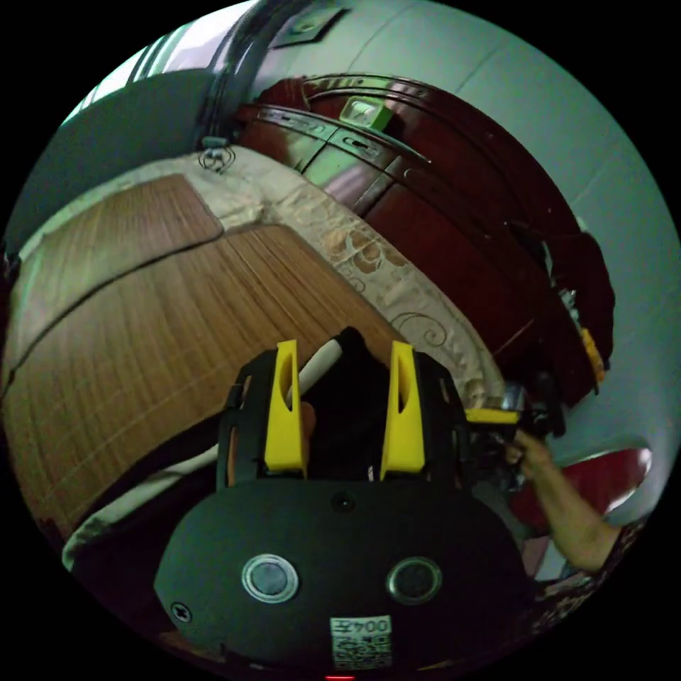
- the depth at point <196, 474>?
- 8.9 cm
